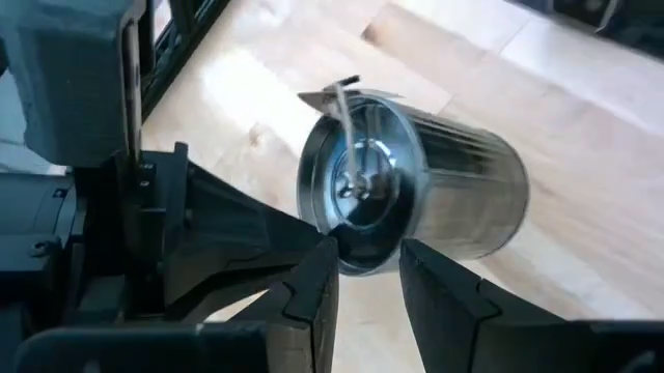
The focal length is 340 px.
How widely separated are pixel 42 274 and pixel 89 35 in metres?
0.07

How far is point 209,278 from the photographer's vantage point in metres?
0.13

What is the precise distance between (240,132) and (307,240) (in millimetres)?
267

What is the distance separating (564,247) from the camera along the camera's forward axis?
221 mm

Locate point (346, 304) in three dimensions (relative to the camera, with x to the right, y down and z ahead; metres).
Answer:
(0.009, 0.095, 0.282)

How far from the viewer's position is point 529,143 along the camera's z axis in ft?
0.80

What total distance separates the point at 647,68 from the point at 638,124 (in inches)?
1.55

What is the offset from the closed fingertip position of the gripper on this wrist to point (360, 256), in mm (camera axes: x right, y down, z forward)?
(1, 10, 38)

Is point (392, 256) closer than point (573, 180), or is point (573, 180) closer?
point (392, 256)

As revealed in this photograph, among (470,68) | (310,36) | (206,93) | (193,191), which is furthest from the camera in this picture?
(206,93)

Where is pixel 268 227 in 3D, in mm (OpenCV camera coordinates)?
(-28, 16, 144)

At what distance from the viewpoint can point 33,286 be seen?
95 millimetres

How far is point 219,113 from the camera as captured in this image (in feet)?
1.33

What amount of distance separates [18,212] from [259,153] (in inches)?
10.73

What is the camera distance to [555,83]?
24.4 centimetres

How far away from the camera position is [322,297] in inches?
2.77

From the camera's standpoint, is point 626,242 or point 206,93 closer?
point 626,242

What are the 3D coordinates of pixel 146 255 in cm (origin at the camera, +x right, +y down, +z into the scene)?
(-6.6, 2.3, 11.8)

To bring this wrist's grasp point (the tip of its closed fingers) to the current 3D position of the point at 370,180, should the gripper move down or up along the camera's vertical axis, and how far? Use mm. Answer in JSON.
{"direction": "up", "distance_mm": 24}

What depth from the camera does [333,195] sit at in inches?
6.36

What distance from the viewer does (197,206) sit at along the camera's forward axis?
0.13 meters

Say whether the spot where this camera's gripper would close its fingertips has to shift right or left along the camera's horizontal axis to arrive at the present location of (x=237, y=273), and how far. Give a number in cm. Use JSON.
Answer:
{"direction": "left", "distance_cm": 5.0}

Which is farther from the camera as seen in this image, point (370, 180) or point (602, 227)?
point (602, 227)

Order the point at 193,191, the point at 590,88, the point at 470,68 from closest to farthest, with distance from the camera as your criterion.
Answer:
1. the point at 193,191
2. the point at 590,88
3. the point at 470,68

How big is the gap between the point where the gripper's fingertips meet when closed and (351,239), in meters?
0.04

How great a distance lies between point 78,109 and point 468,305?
11.5 cm
